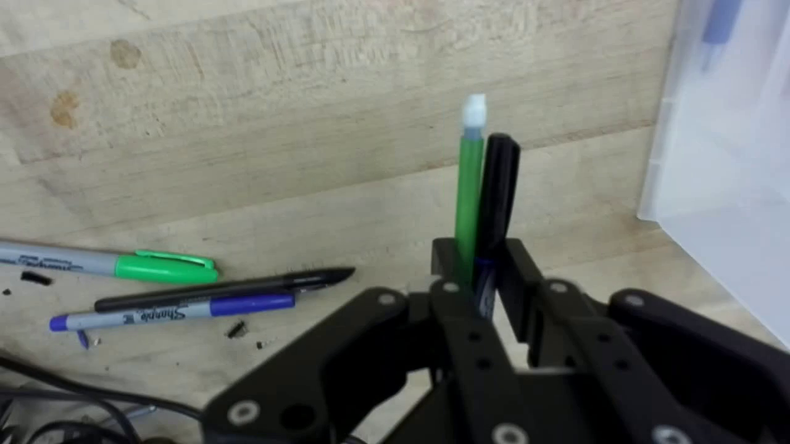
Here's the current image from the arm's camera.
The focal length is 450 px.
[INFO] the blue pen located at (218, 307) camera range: 0.264 meters.
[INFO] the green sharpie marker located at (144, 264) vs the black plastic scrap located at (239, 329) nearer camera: The green sharpie marker.
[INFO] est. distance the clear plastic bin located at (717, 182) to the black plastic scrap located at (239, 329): 0.310 meters.
